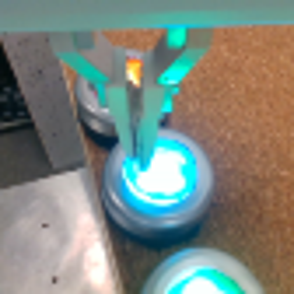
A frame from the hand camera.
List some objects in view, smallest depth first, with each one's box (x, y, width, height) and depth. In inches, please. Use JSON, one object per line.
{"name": "round silver push light", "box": [140, 248, 122, 46], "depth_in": 7.5}
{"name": "round silver push light", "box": [102, 130, 112, 112], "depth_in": 8.2}

